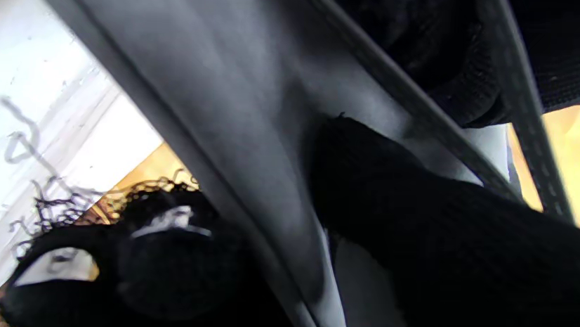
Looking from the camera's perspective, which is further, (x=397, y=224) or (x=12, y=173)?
(x=12, y=173)

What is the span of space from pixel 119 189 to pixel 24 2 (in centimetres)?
40.6

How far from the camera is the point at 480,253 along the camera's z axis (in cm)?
6.3

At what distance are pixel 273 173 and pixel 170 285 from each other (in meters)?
0.031

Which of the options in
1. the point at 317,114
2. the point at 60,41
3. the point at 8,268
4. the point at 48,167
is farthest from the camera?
the point at 8,268

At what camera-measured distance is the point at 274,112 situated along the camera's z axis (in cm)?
8.8

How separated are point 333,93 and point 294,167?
0.091 ft

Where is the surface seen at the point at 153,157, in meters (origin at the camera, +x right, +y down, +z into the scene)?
(-0.196, -0.009, 0.537)

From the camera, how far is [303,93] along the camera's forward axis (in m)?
0.099

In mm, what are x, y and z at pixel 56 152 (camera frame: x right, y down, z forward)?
(-181, -9, 283)

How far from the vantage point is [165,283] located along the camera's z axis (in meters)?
0.066

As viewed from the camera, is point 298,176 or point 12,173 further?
point 12,173

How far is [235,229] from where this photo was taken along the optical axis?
0.075m

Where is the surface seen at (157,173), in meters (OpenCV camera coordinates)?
(-0.189, 0.014, 0.532)

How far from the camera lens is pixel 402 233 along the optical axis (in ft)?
0.238

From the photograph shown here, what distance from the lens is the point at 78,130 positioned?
28.4 centimetres

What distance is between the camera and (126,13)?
6.5 cm

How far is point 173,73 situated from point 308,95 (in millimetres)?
39

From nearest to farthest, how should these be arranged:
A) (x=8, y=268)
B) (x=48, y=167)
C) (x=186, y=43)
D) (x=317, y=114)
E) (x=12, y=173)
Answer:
(x=186, y=43) < (x=317, y=114) < (x=12, y=173) < (x=48, y=167) < (x=8, y=268)

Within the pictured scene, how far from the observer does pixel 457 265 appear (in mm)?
64

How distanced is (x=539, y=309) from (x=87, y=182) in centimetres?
43.5

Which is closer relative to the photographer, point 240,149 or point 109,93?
point 240,149
